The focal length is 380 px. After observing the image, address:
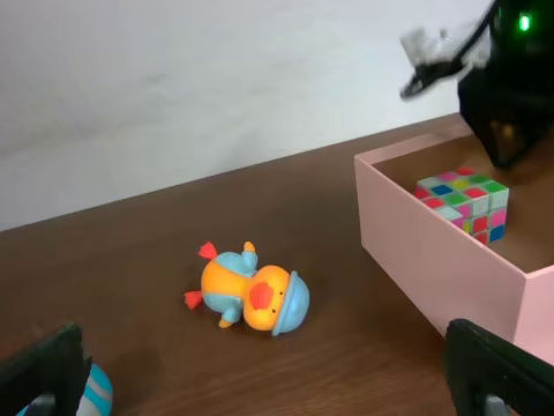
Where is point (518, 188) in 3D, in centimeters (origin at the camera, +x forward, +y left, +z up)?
(38.3, -24.5, 1.9)

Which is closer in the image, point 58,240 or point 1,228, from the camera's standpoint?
point 58,240

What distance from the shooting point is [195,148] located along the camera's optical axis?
59.5 cm

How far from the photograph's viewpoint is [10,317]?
1.300 ft

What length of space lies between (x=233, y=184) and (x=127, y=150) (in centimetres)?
17.3

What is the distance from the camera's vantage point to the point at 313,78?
0.583 meters

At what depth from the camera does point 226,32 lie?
1.737 feet

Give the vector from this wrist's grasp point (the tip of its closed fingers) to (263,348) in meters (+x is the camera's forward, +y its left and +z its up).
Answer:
(0.207, 0.008, -0.079)

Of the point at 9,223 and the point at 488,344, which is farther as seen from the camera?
the point at 9,223

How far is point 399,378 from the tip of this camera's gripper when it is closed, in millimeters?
205

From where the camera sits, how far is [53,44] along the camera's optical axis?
19.34 inches

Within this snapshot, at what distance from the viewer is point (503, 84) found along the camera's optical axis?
10.94 inches

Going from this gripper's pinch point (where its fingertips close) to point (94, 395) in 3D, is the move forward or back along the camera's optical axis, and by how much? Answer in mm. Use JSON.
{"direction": "forward", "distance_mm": 150}

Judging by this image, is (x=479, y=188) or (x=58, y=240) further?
(x=58, y=240)

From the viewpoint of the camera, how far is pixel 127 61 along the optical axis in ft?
1.705

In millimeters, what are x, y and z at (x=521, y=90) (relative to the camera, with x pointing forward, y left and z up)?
(272, -176, 85)

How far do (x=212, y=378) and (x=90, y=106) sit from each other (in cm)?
43.4

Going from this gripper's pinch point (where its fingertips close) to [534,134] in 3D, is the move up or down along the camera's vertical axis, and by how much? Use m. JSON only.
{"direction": "up", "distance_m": 0.090}

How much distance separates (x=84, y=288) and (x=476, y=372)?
0.428 metres

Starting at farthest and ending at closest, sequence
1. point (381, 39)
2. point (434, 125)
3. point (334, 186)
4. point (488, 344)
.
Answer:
point (434, 125) → point (381, 39) → point (334, 186) → point (488, 344)

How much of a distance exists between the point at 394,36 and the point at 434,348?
0.482 metres

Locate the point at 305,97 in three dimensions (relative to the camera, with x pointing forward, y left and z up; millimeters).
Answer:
(595, -44, 175)

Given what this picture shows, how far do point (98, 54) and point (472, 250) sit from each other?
0.517 m

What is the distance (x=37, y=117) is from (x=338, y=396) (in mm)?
538

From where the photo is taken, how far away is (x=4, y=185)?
0.560 meters

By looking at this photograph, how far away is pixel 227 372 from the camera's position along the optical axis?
0.947 feet

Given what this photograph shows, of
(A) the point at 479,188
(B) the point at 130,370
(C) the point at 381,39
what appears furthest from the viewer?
(C) the point at 381,39
